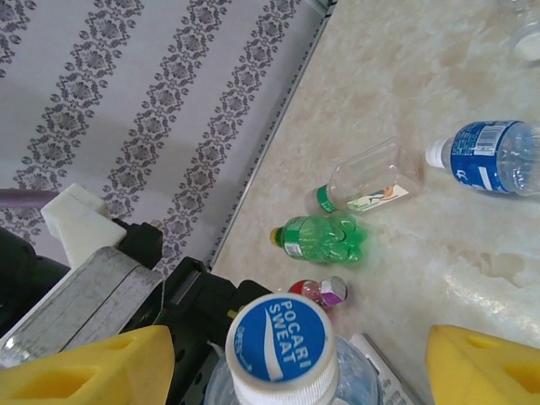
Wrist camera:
Prompt: Between the blue-banded bottle at <520, 155> and the image centre, which has the larger pixel x-coordinate, the centre or the object?
Response: the object

Prompt: After a horizontal flip of the picture, which one should I tell a viewer is the leftmost, the blue-banded bottle at <520, 155> or the green bottle at <322, 240>?
Response: the blue-banded bottle

